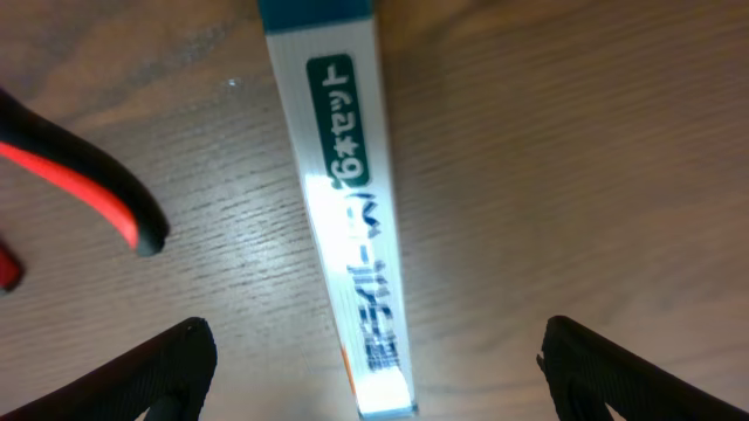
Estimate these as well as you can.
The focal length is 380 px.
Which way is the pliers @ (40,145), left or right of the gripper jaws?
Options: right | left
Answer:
left
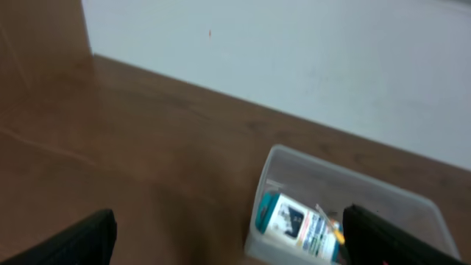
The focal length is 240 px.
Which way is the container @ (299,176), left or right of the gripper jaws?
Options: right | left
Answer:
right
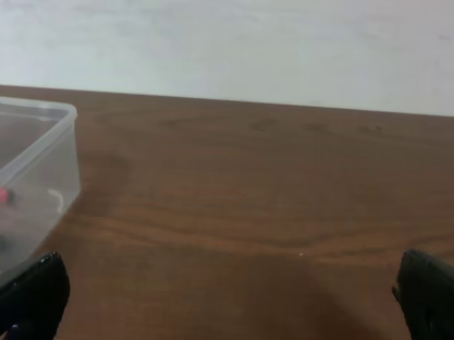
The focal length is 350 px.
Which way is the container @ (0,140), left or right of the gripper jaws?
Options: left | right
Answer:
left
